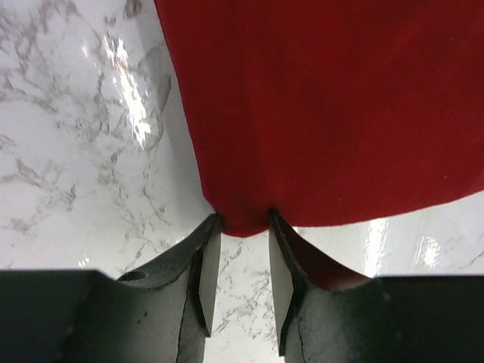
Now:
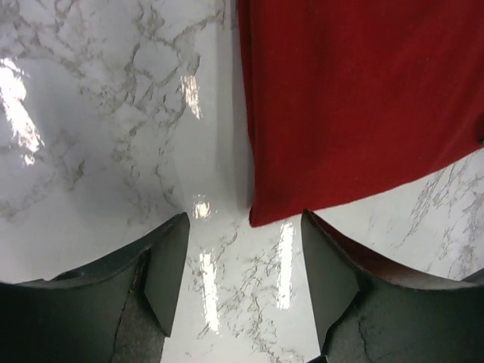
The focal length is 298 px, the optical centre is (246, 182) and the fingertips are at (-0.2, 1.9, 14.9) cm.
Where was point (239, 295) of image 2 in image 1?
[251, 303]
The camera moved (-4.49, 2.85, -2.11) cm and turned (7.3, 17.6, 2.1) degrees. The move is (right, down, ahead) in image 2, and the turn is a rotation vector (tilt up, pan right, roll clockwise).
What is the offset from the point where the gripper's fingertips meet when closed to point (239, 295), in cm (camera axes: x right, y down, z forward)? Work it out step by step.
Same point in image 1: (251, 303)
Lens distortion: small
Without the rotation = (251, 303) rotated by (-7.3, -17.6, -2.1) degrees = (160, 358)
Shift in x = 160 - 239 = -79 px
Pixels from centre = 160 - 246 = -86 px
Depth = (focal length × move right - pixels from centre × move ahead) / shift = (298 × (-4.49) - (-86) × (-2.11)) / (-79) = (-1338.02 - 181.46) / (-79) = -1519.48 / (-79) = 19.2 cm
Right of the camera = (x - centre x) × depth / focal length = (239 - 246) × 19.2 / 298 = -0.5 cm
Down from the camera = (y - centre y) × depth / focal length = (295 - 182) × 19.2 / 298 = 7.3 cm
Offset = (right, down, depth) - fingertips = (-0.5, 7.3, 19.2) - (-0.2, 1.9, 14.9) = (-0.3, 5.4, 4.3) cm
Would the fingertips close on that exact spot? no
